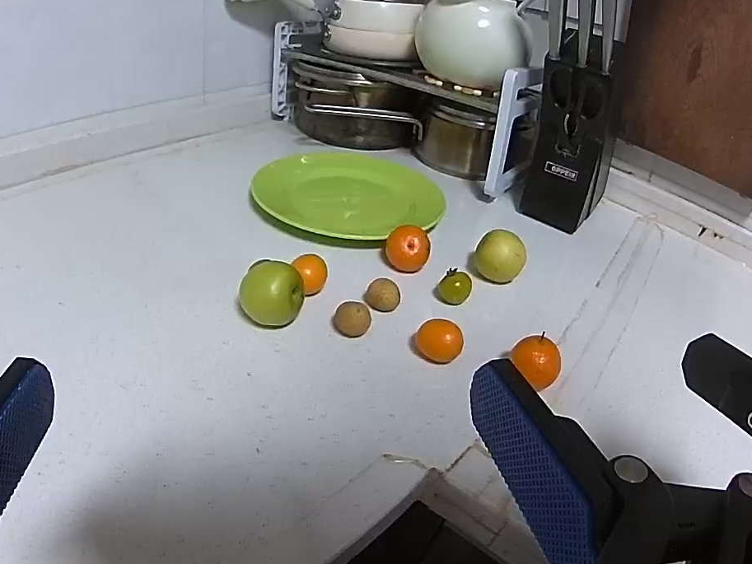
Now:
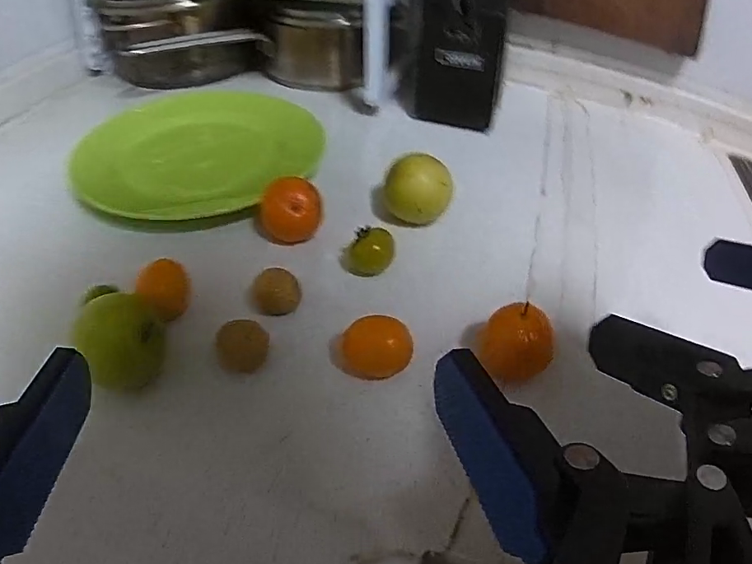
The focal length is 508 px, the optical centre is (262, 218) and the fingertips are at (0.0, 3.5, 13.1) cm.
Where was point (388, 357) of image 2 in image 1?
[444, 347]
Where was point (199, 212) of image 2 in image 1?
[342, 234]
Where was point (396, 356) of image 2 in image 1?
[450, 348]
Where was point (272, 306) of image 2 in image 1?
[378, 302]
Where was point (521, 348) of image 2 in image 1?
[535, 365]
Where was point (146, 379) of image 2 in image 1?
[284, 322]
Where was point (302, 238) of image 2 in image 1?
[410, 269]
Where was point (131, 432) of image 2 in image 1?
[266, 350]
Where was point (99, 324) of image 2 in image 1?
[267, 276]
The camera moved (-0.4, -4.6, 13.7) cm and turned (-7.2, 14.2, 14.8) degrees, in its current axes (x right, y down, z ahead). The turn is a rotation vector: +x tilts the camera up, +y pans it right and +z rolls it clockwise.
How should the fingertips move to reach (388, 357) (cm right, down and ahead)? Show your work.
In image 1: (444, 347)
Lens distortion: large, but it has little effect on this depth
With the camera's turn undone = (444, 347) rotated by (7.2, -14.2, -14.8) degrees = (327, 245)
Disparity in y = 245 - 357 = -112 px
Pixels from centre = 245 - 218 = 27 px
Depth = (focal length * move down - pixels from centre * move ahead) / disparity = (508 * (-4.6) - 27 * 13.7) / (-112) = (-2336.8 - 369.9) / (-112) = -2706.7 / (-112) = 24.2 cm
Right of the camera ~ 6.3 cm
Down from the camera ~ 7.0 cm
Offset = (right, down, depth) - fingertips = (6.3, 7.0, 24.2) - (0.0, 3.5, 13.1) = (6.3, 3.5, 11.1) cm
Between the fingers? no
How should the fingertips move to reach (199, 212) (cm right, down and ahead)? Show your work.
In image 1: (342, 234)
Lens distortion: small
With the camera's turn undone = (342, 234) rotated by (7.2, -14.2, -14.8) degrees = (210, 166)
Disparity in y = 166 - 212 = -46 px
Pixels from centre = 166 - 218 = -52 px
Depth = (focal length * move down - pixels from centre * move ahead) / disparity = (508 * (-4.6) - (-52) * 13.7) / (-46) = (-2336.8 - (-712.4)) / (-46) = -1624.4 / (-46) = 35.3 cm
Right of the camera = (x - centre x) * depth / focal length = (199 - 262) * 35.3 / 508 = -4.4 cm
Down from the camera = (y - centre y) * depth / focal length = (212 - 218) * 35.3 / 508 = -0.4 cm
Offset = (right, down, depth) - fingertips = (-4.4, -0.4, 35.3) - (0.0, 3.5, 13.1) = (-4.4, -3.9, 22.2) cm
Between the fingers? no
